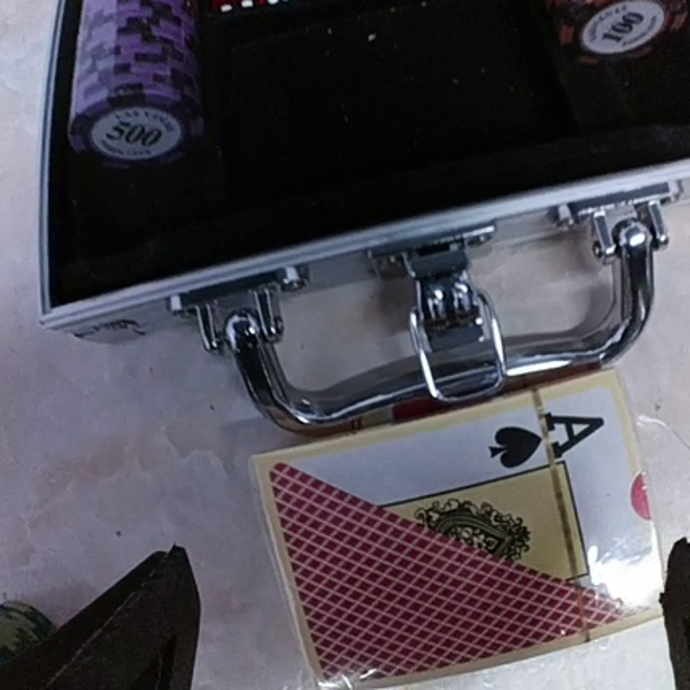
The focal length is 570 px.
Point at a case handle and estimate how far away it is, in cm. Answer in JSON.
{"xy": [471, 371], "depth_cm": 13.7}
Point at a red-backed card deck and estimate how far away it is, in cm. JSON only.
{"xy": [474, 537], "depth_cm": 12.3}
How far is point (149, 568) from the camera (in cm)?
8.2
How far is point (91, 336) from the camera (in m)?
0.14
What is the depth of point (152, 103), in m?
0.13
